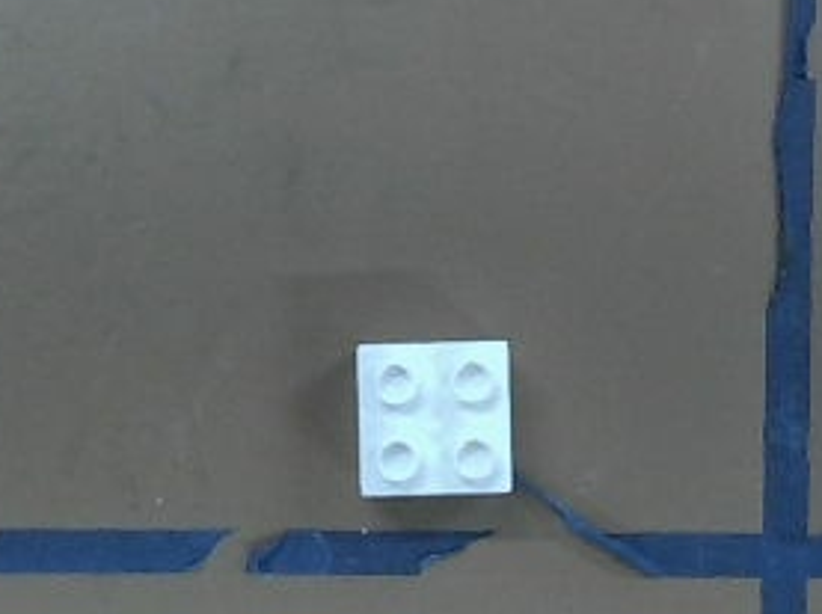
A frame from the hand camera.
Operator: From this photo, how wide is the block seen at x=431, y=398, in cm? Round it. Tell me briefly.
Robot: A grasp on the block seen at x=431, y=398 requires a jaw opening of about 3 centimeters.
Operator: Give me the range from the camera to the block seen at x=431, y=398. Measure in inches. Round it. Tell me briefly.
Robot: In camera coordinates, the block seen at x=431, y=398 has a depth of 11 inches.
